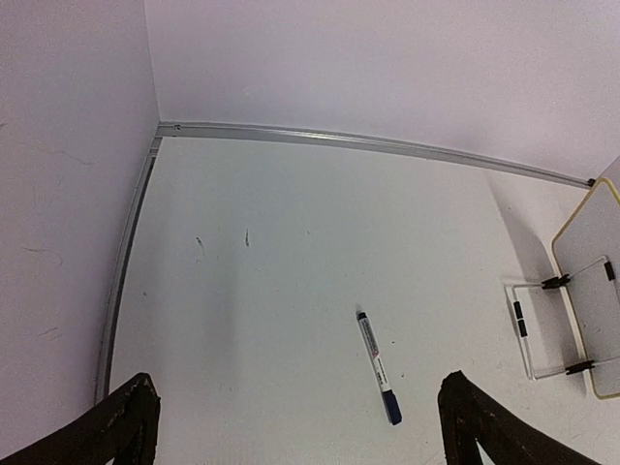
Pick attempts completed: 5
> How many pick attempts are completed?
5 pick attempts have been completed.
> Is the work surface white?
Yes, it's white.
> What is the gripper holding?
Nothing, it's empty.
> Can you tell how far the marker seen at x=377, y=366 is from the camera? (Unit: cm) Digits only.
35.7
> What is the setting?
It's a plain white surface with white walls and metal trim along its edges.
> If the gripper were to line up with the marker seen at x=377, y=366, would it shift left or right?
right
